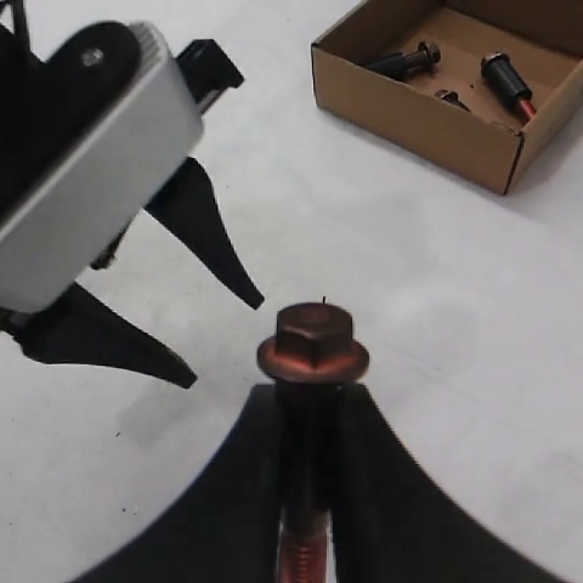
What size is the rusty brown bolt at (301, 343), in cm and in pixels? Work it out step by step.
Actual size: about 1.7 cm
Edges: (264, 343), (358, 343)
Size in the image = 358 - 264 = 94 px
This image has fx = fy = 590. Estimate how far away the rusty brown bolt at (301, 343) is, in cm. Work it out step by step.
Distance from the camera = focal length * actual size / size in the image = 590 * 1.7 / 94 = 10.7 cm
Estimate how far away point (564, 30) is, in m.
0.417
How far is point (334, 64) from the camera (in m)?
0.375
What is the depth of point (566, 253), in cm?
33.5
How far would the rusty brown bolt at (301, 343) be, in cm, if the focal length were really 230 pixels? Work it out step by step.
Distance from the camera = focal length * actual size / size in the image = 230 * 1.7 / 94 = 4.2 cm
